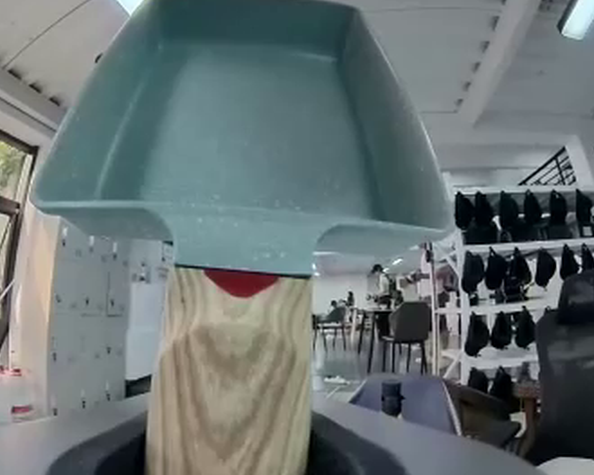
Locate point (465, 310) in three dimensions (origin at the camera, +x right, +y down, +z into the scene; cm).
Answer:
(118.7, 48.0, 180.0)

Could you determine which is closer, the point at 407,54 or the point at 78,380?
the point at 78,380

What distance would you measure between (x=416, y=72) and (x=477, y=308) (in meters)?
1.912

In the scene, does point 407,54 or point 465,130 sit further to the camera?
point 465,130

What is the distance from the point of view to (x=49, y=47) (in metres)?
1.314

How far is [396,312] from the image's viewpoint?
2741mm

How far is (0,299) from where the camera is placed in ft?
4.848

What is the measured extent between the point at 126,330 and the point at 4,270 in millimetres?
1327

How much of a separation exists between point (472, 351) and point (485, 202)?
1059 mm

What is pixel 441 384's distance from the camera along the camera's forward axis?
899 millimetres

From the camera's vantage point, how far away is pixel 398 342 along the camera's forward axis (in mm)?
2720

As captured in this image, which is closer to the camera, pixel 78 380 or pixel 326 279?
pixel 78 380

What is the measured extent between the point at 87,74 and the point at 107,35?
1.611 feet

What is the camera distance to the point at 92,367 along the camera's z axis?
5.687 ft

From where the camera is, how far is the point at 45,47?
4.257ft

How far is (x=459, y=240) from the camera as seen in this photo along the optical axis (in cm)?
192.3

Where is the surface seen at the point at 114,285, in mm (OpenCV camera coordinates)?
(-1679, 434, 2142)
